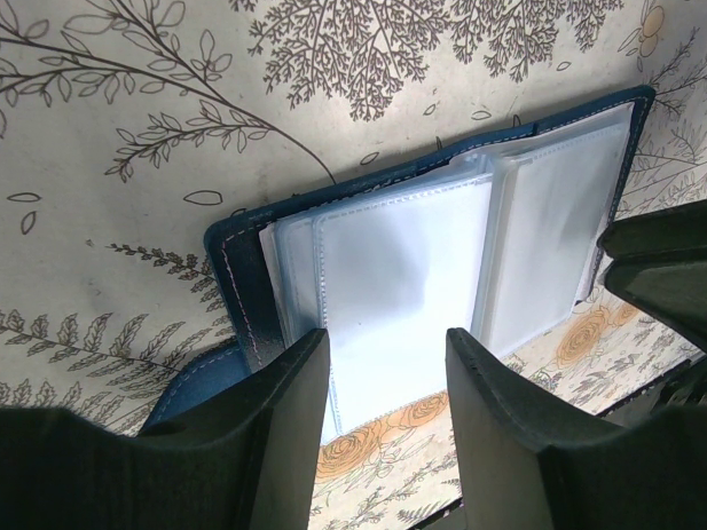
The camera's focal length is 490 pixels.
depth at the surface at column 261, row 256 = 5 inches
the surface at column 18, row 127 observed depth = 4 inches
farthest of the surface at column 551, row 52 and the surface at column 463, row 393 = the surface at column 551, row 52
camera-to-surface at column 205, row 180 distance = 5 inches
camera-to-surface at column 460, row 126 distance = 6 inches
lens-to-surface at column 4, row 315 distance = 4 inches
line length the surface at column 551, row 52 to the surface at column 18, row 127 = 5 inches
